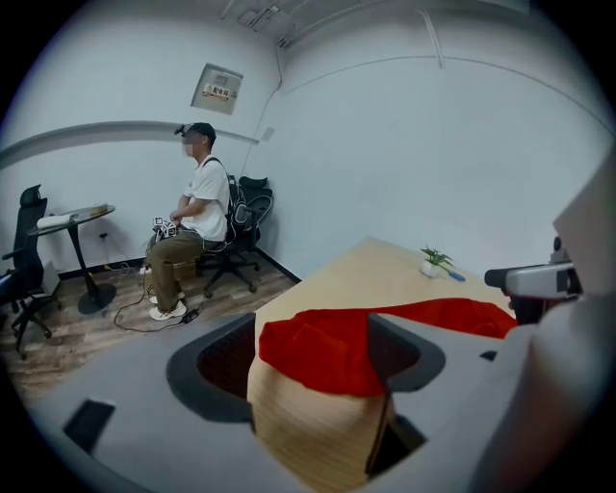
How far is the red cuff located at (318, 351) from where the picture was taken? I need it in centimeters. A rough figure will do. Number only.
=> 13
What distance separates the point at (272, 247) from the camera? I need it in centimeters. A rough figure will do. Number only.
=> 171
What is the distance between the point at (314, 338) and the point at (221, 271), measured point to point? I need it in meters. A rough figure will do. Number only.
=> 1.37
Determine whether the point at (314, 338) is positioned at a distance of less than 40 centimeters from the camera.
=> yes
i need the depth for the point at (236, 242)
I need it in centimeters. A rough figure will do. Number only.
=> 106
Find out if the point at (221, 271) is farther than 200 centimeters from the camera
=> no
